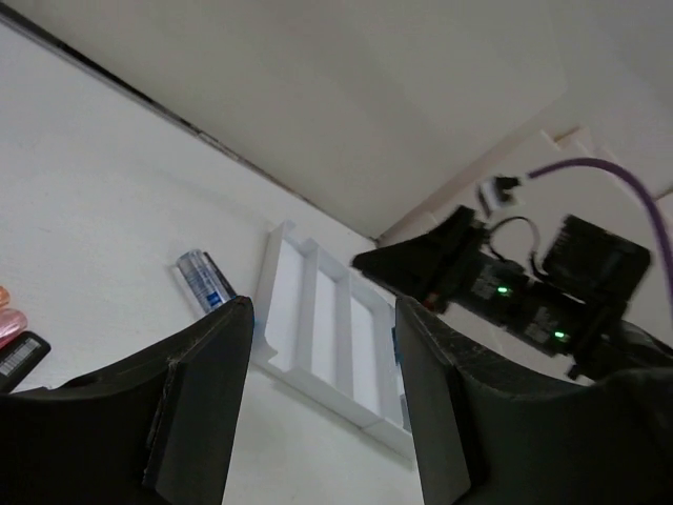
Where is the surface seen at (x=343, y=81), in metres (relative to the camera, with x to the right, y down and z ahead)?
(0.007, -0.298, 0.691)

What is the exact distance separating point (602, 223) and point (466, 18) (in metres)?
0.45

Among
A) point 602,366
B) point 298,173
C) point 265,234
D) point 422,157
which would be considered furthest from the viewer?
point 422,157

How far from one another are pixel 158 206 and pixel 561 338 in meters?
0.45

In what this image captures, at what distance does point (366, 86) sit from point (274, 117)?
0.550ft

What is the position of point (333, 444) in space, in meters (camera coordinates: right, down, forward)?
(-0.007, 0.233, 0.514)

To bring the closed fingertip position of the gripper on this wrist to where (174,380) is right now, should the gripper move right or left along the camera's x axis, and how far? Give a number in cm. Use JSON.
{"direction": "left", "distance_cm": 2.6}

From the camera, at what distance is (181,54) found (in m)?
0.58

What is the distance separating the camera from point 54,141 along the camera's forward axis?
43.2 centimetres

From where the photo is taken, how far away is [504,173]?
0.94 m

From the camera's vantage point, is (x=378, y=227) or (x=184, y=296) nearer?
(x=184, y=296)

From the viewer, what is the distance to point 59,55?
0.51 m

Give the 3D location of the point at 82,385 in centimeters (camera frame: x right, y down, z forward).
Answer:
(-4.5, 2.2, 7.1)

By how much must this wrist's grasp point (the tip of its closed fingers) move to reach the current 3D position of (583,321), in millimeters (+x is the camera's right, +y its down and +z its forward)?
(198, 33, 172)

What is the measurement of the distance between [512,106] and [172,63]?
0.66 meters

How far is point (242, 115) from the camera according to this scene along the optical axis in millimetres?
692

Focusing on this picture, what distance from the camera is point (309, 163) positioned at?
32.19 inches

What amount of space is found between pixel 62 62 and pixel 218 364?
1.905 feet

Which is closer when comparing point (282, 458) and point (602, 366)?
point (602, 366)

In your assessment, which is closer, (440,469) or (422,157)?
(440,469)

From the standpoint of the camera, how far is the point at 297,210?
786 millimetres

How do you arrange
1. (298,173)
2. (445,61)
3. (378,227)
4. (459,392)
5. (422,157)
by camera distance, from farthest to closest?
(378,227) > (422,157) > (298,173) > (445,61) > (459,392)

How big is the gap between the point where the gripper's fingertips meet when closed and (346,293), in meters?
0.56

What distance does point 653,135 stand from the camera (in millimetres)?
913

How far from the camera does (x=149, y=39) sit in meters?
0.56

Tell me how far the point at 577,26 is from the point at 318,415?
2.615ft

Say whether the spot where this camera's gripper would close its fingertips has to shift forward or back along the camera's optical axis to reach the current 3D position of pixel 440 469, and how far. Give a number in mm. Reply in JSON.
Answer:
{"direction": "back", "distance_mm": 64}
